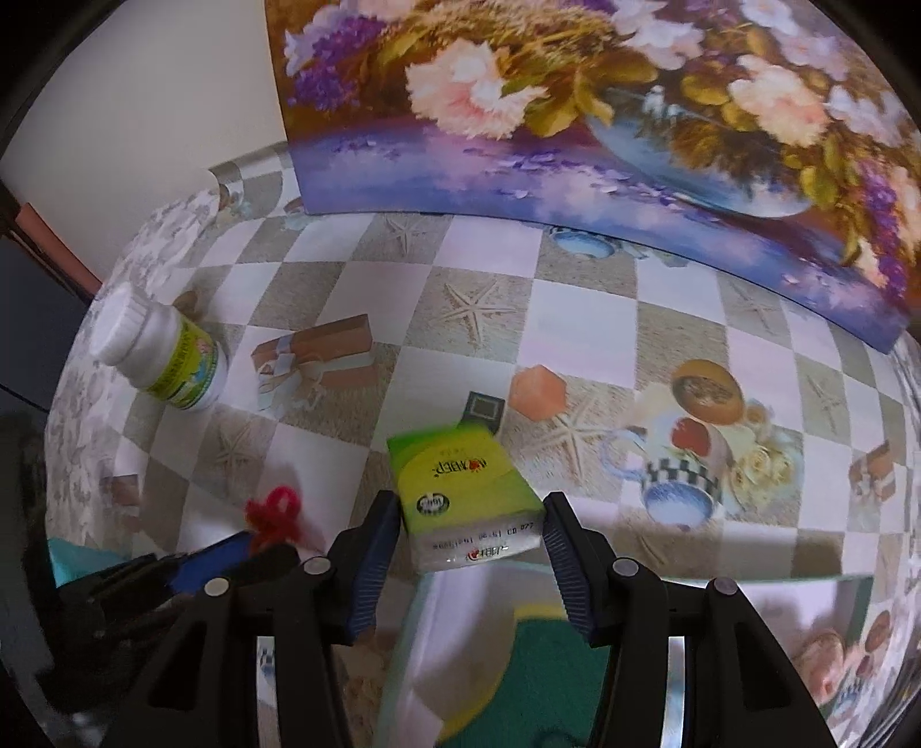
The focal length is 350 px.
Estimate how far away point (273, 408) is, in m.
0.201
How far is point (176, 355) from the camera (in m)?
0.162
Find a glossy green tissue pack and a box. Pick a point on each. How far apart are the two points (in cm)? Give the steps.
Glossy green tissue pack: at (461, 495), depth ≈ 11.4 cm
Box: at (415, 628), depth ≈ 14.2 cm
Difference across the image ≈ 7.8 cm
Depth difference = 14.2 − 11.4 = 2.8 cm
Straight-line distance = √(difference across the image² + depth difference²) = √(7.8² + 2.8²) = 8.3 cm
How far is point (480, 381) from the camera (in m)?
0.190
